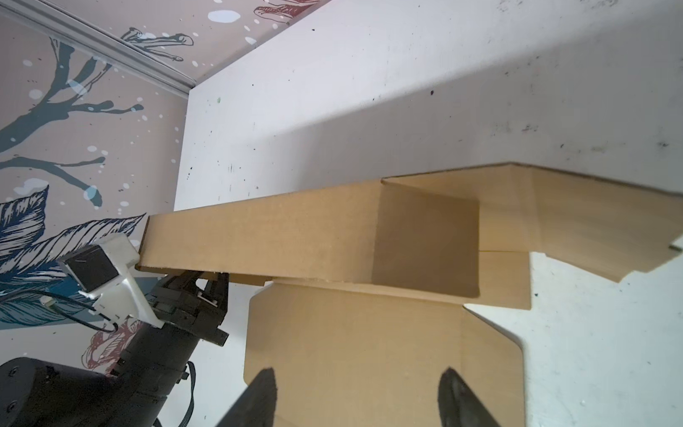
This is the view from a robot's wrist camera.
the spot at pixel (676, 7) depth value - 19.1 cm
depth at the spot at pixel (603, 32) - 21.7 cm
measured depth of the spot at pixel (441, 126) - 29.3 cm
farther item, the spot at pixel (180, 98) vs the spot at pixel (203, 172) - The spot at pixel (180, 98)
